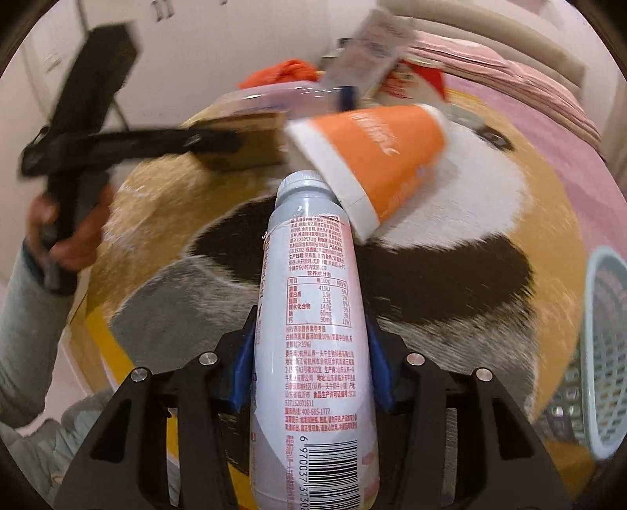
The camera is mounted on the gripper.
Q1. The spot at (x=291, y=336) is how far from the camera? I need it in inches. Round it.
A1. 3 inches

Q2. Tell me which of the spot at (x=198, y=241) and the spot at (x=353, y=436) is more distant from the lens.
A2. the spot at (x=198, y=241)

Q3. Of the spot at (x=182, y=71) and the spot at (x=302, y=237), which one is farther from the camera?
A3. the spot at (x=182, y=71)

